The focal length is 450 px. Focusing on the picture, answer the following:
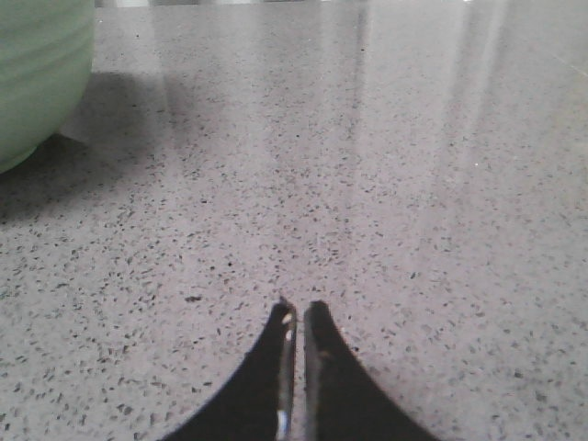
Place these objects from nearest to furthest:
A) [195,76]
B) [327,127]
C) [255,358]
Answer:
1. [255,358]
2. [327,127]
3. [195,76]

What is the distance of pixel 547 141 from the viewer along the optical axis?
0.281 m

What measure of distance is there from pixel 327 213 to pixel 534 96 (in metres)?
0.214

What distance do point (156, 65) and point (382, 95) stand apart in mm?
201

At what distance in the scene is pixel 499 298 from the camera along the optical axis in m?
0.179

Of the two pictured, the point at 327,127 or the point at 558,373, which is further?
the point at 327,127

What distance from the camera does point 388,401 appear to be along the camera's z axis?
0.073 m

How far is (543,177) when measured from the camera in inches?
9.79

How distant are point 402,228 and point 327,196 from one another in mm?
44

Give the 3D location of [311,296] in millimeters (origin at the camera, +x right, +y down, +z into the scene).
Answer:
(6, 34, 180)

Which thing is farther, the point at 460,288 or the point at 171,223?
the point at 171,223

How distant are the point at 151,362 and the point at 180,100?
22.8 cm

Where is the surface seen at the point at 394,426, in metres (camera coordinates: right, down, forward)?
(0.014, 0.031, 0.066)

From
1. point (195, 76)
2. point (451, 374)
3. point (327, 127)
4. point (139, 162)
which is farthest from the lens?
point (195, 76)

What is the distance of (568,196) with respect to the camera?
0.234 meters

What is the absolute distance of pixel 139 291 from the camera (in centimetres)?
18.3

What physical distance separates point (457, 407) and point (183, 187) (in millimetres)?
168

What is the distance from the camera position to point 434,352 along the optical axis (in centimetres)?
15.9

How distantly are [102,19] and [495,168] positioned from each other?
1.541ft

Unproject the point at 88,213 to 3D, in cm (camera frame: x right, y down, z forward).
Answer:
(-10.4, 0.1, 22.6)

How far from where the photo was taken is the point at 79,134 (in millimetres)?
293

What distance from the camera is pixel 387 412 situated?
0.229 feet

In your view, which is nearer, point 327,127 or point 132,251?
point 132,251
